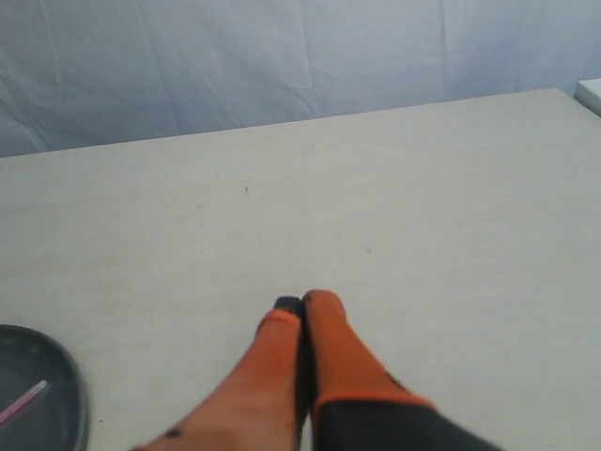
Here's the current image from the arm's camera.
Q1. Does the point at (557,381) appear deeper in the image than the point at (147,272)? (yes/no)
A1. No

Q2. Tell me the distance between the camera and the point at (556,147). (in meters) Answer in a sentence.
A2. The point at (556,147) is at a depth of 0.497m.

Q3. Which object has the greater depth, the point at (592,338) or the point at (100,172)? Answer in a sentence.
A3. Between the point at (100,172) and the point at (592,338), the one that lies farther from the camera is the point at (100,172).

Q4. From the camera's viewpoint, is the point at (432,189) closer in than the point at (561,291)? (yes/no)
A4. No

